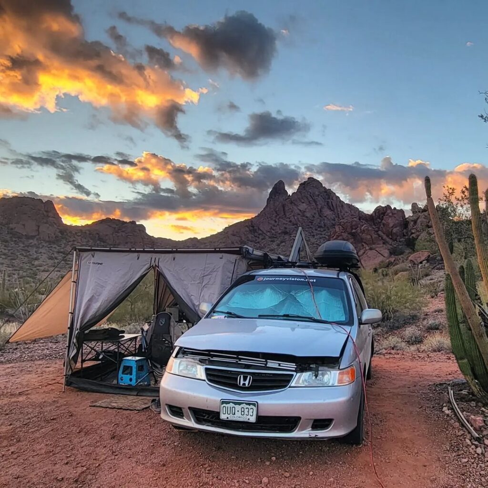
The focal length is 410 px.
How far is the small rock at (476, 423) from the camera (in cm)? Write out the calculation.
Opposite edges: (470, 415), (481, 429)
Actual span ≈ 20.4 cm
Span in pixels = √((481 − 470)² + (429 − 415)²) = 18 px
Distance from the camera = focal length × actual span ÷ span in pixels = 410 × 20.4 ÷ 18 = 464.7 cm
